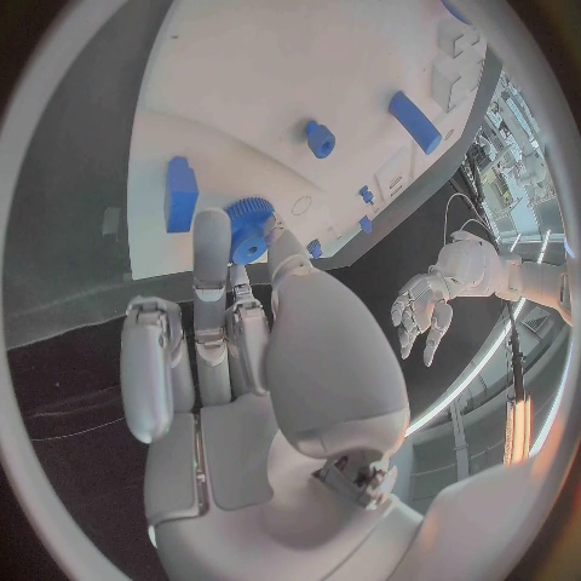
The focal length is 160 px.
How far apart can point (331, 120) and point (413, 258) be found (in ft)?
2.548

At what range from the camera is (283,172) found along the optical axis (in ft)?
0.357

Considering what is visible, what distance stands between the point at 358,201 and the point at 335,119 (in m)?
0.165

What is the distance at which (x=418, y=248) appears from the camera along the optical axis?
0.587 m

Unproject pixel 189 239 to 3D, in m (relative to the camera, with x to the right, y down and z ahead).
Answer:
(-0.076, -0.033, 0.114)

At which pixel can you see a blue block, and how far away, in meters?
(183, 195), 0.055 meters

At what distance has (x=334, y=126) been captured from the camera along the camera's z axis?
0.250 ft

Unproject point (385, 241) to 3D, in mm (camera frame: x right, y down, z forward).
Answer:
(464, -183, 665)

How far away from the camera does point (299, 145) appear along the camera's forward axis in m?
0.080

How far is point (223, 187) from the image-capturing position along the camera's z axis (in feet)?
0.305

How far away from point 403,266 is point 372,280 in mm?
165

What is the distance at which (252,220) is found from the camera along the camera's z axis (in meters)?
0.115

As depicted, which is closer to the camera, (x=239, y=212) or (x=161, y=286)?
(x=239, y=212)

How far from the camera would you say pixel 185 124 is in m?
0.050

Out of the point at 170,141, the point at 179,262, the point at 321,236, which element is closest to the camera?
the point at 170,141

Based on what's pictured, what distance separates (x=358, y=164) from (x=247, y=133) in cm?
12.6

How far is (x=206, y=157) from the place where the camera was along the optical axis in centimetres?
7.0

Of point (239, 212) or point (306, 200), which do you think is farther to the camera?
point (306, 200)
